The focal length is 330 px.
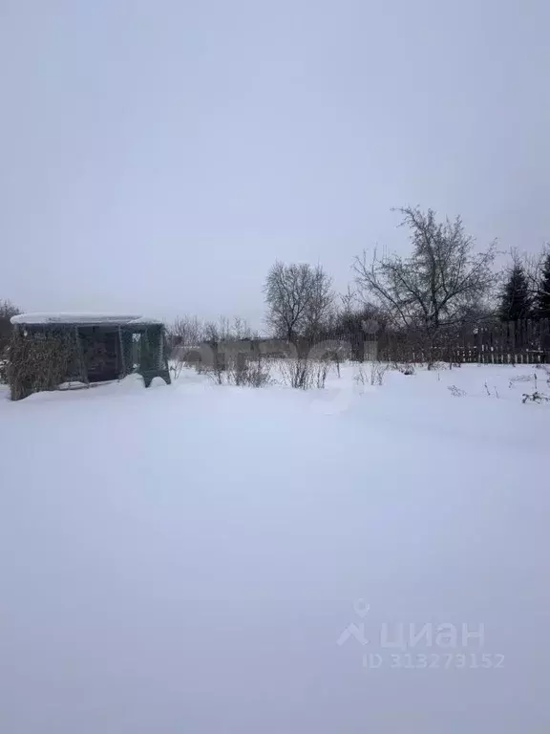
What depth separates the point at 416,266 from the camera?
1338cm

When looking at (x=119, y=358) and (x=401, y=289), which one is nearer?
(x=119, y=358)

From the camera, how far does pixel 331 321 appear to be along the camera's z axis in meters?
14.9

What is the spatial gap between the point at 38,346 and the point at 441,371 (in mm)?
8638

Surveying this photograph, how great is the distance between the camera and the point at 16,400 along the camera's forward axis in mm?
6430

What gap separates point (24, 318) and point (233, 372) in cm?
443

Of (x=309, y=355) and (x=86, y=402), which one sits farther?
(x=309, y=355)

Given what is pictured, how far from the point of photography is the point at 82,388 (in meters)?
7.04

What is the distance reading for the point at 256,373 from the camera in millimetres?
7660

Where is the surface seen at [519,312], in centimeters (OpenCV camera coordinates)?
(1480, -332, 1994)

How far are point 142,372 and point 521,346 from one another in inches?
383

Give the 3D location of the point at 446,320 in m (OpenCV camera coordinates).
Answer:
(6.67, -1.80, 12.84)

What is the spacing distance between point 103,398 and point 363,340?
27.3 ft

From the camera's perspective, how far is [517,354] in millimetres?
8727

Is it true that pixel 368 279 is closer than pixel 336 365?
No

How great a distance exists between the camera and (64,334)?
6.89 meters

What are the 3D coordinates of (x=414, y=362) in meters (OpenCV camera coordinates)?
(3.80, -0.12, 8.95)

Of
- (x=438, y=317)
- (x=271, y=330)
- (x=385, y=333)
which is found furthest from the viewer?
(x=271, y=330)

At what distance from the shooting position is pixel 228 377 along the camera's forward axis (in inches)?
327

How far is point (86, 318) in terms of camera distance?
7.16 meters

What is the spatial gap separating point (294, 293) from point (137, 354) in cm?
2414

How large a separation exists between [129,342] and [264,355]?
345cm

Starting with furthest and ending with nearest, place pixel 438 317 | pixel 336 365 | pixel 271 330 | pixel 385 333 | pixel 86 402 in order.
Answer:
pixel 271 330
pixel 438 317
pixel 385 333
pixel 336 365
pixel 86 402
